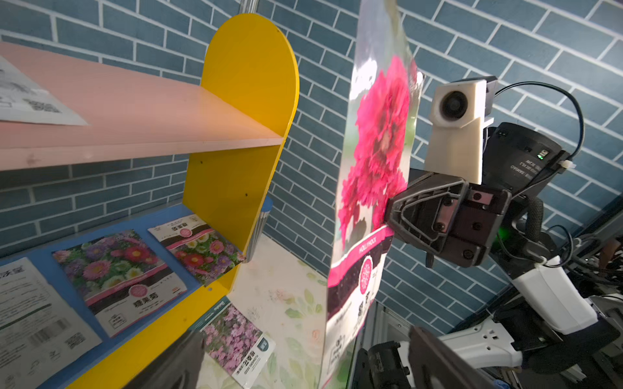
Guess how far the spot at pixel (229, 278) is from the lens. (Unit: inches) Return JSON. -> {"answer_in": 21.6}
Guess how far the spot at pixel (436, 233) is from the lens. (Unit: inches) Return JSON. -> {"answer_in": 7.4}
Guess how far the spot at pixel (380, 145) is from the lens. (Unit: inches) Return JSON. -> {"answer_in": 4.4}
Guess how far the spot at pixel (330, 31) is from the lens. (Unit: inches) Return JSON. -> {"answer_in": 23.1}
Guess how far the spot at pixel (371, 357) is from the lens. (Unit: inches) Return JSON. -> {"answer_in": 18.5}
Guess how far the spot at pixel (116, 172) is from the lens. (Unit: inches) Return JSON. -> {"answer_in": 21.7}
